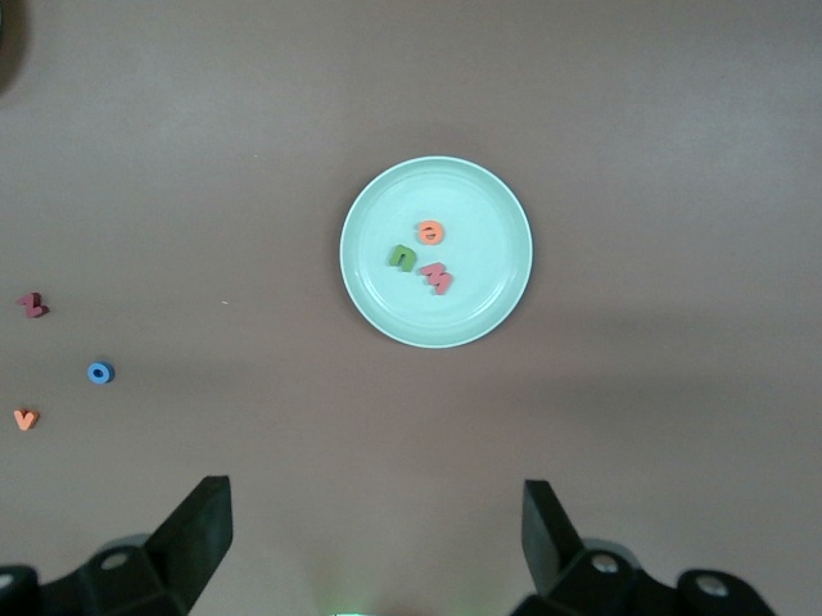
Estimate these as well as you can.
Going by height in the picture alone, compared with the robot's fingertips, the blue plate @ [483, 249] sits higher.
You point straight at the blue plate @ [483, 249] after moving 8.8 cm to the right and 8.1 cm up.
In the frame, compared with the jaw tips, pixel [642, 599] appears lower.
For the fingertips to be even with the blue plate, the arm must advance 37.8 cm.
